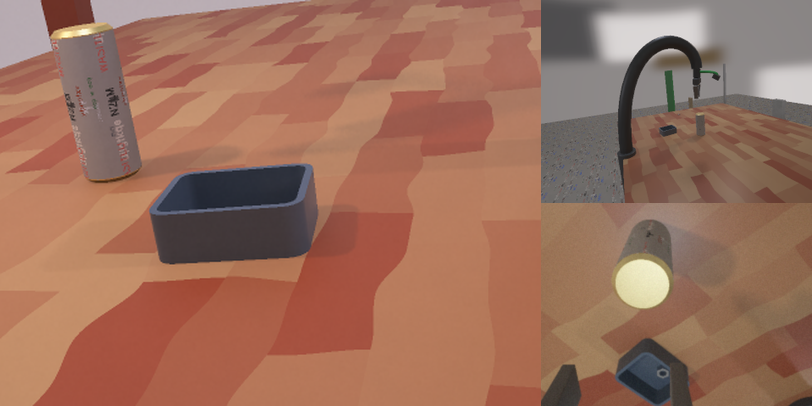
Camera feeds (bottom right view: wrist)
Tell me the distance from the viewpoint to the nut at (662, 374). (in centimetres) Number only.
43.9
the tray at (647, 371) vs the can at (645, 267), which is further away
tray
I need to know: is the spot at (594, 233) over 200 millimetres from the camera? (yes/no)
Yes.
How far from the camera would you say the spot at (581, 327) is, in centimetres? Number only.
39.6
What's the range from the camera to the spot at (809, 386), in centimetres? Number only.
47.4
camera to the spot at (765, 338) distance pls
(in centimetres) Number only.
41.9
